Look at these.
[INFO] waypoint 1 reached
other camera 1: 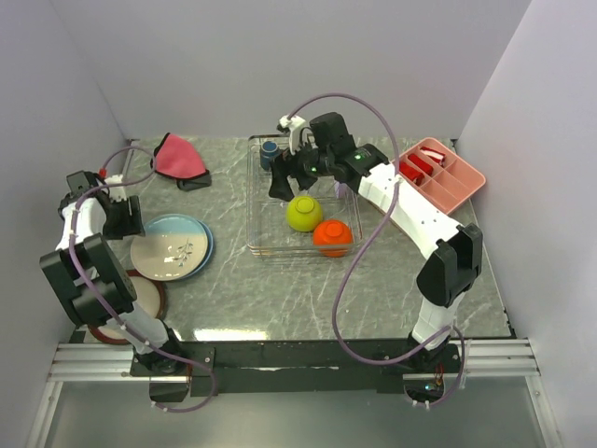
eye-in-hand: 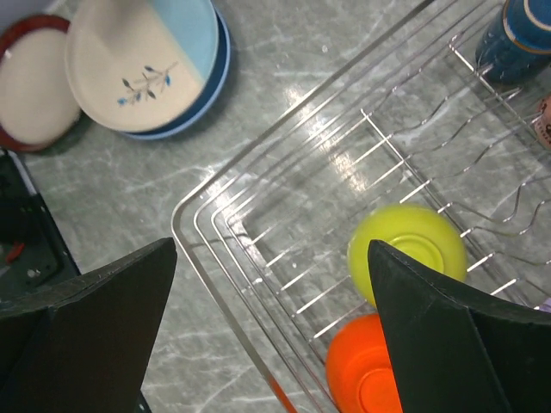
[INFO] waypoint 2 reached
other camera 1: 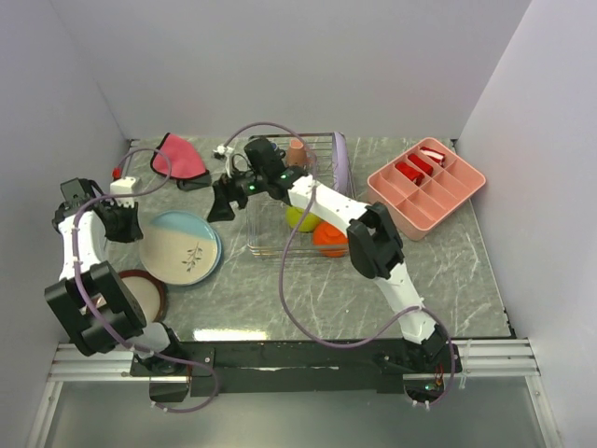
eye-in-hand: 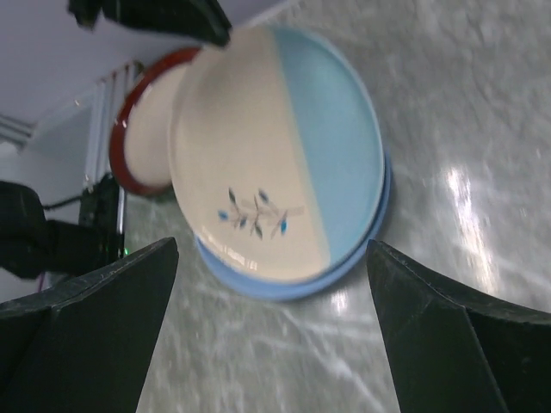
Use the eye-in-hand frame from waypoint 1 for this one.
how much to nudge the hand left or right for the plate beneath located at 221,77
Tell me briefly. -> Roughly 68 mm to the left.
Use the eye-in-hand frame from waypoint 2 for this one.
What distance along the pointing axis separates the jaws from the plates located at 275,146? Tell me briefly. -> 133 mm in the pointing direction.
